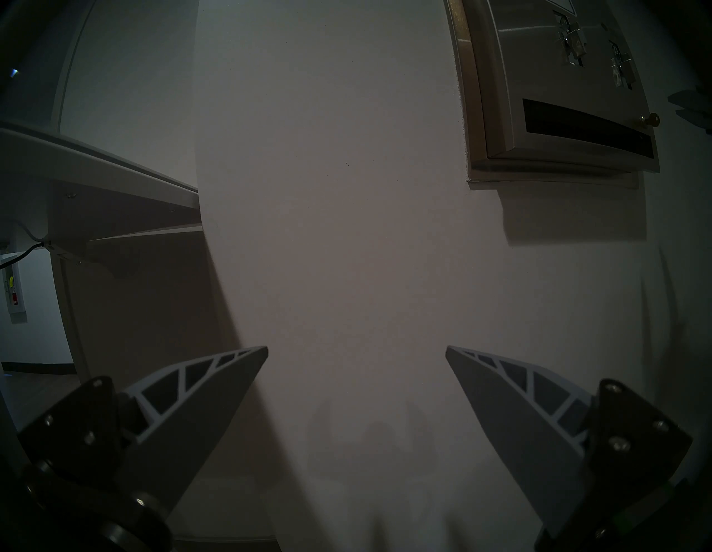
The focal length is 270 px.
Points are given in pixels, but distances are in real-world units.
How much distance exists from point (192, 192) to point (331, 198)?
13.5cm

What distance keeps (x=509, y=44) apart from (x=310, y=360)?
0.395 m

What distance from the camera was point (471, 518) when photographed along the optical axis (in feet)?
1.212

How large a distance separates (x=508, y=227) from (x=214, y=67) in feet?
1.194

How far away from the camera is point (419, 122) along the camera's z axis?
0.894 feet

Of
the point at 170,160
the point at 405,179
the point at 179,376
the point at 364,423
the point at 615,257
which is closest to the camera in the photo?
the point at 179,376

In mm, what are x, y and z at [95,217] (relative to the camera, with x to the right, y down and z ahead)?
(-205, -47, 177)

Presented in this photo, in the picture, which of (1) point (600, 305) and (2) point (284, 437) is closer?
(2) point (284, 437)

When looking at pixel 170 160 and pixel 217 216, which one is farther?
pixel 170 160

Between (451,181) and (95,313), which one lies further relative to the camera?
(95,313)

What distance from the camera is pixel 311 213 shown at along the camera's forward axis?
268mm

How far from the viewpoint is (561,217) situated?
0.321 meters

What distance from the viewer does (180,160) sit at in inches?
18.94

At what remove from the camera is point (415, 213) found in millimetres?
286

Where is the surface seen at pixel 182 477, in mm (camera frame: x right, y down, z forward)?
(-47, 54, 61)

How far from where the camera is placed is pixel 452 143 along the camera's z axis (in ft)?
0.925

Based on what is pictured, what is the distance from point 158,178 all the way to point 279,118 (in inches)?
4.98

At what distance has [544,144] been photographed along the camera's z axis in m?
0.247

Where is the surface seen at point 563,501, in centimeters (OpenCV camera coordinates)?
(4.8, 5.1, 4.6)

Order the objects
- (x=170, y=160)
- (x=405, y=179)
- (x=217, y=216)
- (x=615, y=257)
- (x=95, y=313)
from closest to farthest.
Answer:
1. (x=217, y=216)
2. (x=405, y=179)
3. (x=615, y=257)
4. (x=95, y=313)
5. (x=170, y=160)

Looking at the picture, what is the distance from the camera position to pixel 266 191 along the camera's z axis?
257 mm

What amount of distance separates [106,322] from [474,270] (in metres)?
0.583

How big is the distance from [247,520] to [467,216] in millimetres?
540
